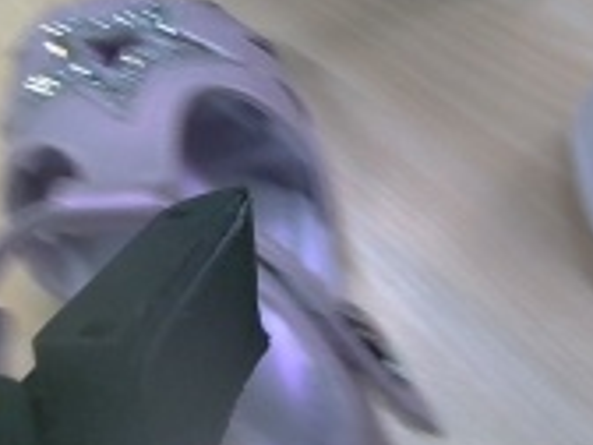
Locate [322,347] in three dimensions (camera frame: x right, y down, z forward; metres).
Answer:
(0.005, 0.022, 0.136)

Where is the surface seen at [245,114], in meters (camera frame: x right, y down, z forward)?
(-0.011, -0.025, 0.184)

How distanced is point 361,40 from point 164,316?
0.172m

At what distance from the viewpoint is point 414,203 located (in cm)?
19.4

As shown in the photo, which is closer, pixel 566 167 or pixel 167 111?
pixel 167 111

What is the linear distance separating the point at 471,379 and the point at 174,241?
3.85 inches

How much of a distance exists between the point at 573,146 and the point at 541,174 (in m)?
0.016

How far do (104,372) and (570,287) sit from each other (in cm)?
12.8

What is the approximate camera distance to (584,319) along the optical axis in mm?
166

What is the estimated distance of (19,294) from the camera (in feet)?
0.675

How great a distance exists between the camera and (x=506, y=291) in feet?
0.572

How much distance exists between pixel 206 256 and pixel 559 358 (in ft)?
0.345

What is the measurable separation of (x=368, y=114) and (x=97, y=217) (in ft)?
0.295

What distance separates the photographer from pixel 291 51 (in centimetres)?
23.6

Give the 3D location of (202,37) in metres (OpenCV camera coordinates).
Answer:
(-0.021, -0.043, 0.185)

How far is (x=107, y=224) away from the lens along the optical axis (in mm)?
149

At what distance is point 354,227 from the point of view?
195mm

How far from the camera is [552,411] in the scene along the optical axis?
0.157 metres

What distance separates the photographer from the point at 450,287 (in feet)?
0.588
